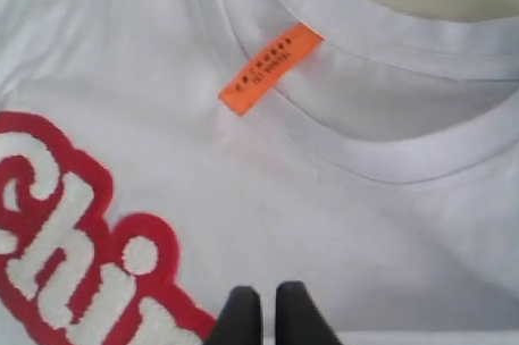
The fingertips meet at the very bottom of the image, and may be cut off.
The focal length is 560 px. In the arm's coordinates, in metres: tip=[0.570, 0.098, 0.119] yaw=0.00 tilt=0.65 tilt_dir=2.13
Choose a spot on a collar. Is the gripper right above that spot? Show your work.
Collar: at (403, 153)
Where the gripper would land: (365, 308)
Error right in the picture ~ 0.017 m
Error up in the picture ~ 0.059 m
Picture right, in the arm's axes = (cos(yaw), sin(yaw)) = (cos(0.00), sin(0.00)) = (1.000, 0.000)
Picture up, in the arm's axes = (-sin(yaw), cos(yaw)) = (0.000, 1.000)
Move = error right * picture right + error up * picture up = 0.017 * (1.000, 0.000) + 0.059 * (0.000, 1.000) = (0.017, 0.059) m
Goal = tip + move = (0.570, 0.098) + (0.017, 0.059) = (0.587, 0.157) m
Length of the move = sqrt(0.017**2 + 0.059**2) = 0.061 m
Lined up (within 0.02 m)? 0.061 >= 0.02, so no
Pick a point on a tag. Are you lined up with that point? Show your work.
Tag: at (269, 67)
Where the gripper would land: (365, 308)
Error right in the picture ~ -0.037 m
Error up in the picture ~ 0.099 m
Picture right, in the arm's axes = (cos(yaw), sin(yaw)) = (cos(0.00), sin(0.00)) = (1.000, 0.000)
Picture up, in the arm's axes = (-sin(yaw), cos(yaw)) = (0.000, 1.000)
Move = error right * picture right + error up * picture up = -0.037 * (1.000, 0.000) + 0.099 * (0.000, 1.000) = (-0.037, 0.099) m
Goal = tip + move = (0.570, 0.098) + (-0.037, 0.099) = (0.533, 0.197) m
Length of the move = sqrt((-0.037)**2 + 0.099**2) = 0.106 m
Lined up (within 0.02 m)? 0.106 >= 0.02, so no
